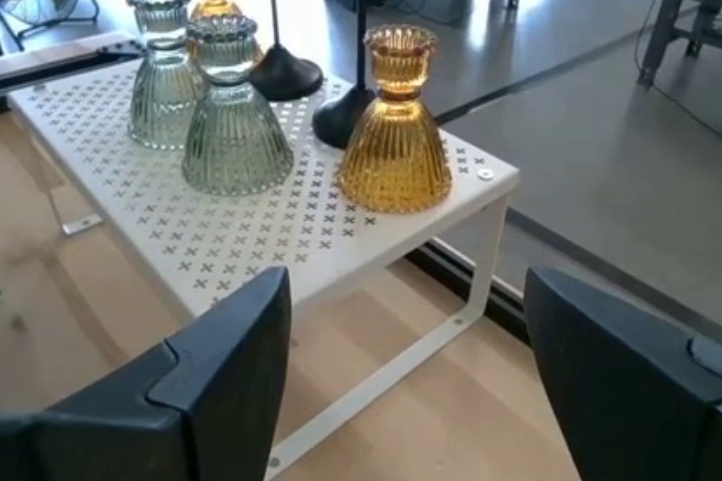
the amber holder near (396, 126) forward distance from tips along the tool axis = 21.9 cm
